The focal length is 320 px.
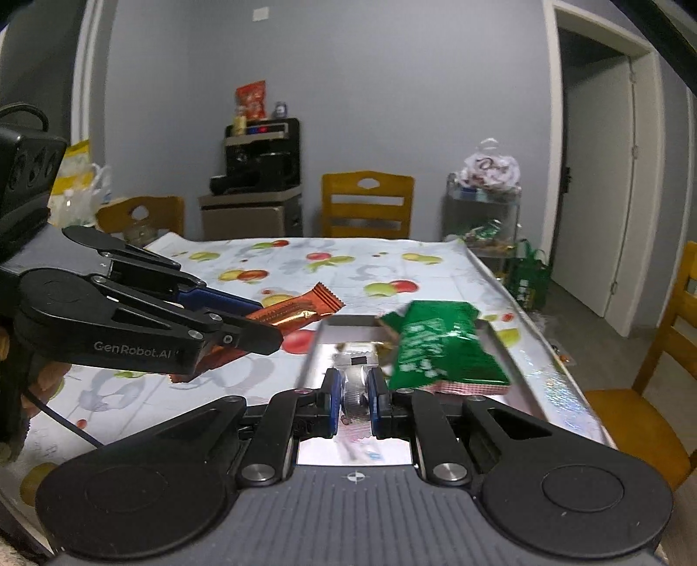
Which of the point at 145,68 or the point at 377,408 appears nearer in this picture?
the point at 377,408

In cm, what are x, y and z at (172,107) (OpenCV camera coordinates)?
(-99.6, -104.2, 134.3)

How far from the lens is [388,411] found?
0.10 m

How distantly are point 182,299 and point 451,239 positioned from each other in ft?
4.94

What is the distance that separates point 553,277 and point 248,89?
2.86 metres

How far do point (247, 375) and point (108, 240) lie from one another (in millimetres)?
206

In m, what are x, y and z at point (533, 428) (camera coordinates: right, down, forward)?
(0.045, 0.033, 0.067)

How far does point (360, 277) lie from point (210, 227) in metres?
1.02

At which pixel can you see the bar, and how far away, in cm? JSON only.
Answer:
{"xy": [300, 311], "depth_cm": 20.3}

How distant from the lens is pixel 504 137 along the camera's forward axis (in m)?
1.37

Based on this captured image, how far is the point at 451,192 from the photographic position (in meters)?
1.37

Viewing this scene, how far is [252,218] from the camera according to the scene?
1.29m

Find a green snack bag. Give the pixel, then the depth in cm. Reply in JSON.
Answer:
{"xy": [439, 348], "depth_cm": 25.8}

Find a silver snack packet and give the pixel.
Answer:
(354, 383)

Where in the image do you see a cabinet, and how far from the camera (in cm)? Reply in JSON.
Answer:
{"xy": [261, 160], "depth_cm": 139.2}

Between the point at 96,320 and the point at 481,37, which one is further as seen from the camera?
the point at 481,37

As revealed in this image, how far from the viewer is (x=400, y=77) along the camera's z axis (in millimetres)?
1312

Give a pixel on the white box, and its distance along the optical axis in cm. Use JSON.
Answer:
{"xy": [501, 348], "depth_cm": 30.5}

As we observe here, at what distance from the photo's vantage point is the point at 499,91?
127.3 centimetres

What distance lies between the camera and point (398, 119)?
1.40m

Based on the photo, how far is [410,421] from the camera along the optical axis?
9.2cm

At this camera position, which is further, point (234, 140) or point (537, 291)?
point (537, 291)
